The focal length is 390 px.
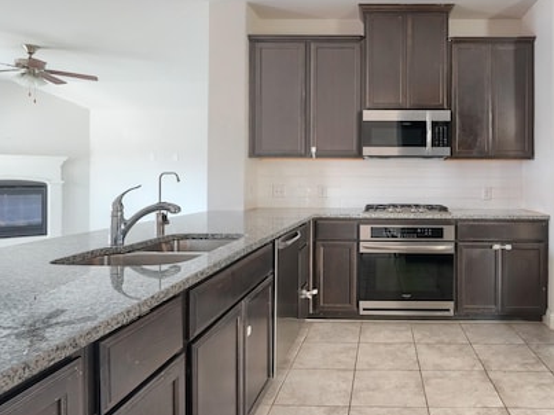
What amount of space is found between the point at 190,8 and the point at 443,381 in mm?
3588

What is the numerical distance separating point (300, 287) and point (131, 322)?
190cm

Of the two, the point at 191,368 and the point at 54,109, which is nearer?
the point at 191,368

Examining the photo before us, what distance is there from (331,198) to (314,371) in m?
1.77

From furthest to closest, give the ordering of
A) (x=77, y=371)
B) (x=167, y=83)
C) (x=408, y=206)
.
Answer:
(x=167, y=83) → (x=408, y=206) → (x=77, y=371)

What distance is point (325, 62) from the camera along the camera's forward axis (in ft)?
10.9

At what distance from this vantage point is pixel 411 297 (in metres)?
3.03

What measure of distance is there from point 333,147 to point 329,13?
125 centimetres

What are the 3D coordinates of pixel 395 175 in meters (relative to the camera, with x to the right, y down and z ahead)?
(1.15, -0.31, 3.60)

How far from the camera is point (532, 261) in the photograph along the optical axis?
2.81 m

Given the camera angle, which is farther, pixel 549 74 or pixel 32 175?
pixel 32 175

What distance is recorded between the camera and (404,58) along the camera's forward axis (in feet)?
10.4

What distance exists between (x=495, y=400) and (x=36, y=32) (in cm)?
525

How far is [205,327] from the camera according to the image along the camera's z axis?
1351 millimetres

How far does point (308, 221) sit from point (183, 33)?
8.43 feet

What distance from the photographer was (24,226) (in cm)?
759

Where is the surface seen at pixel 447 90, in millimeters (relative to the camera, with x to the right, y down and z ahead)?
(1469, -1010, 3122)

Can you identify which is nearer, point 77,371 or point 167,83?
point 77,371

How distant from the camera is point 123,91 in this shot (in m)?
6.75

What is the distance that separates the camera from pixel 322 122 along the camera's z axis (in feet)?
11.0

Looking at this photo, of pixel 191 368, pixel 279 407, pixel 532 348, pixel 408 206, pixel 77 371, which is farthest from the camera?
pixel 408 206

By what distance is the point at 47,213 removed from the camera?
7533 millimetres

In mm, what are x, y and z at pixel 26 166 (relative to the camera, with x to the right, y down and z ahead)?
(-4137, -698, 7397)
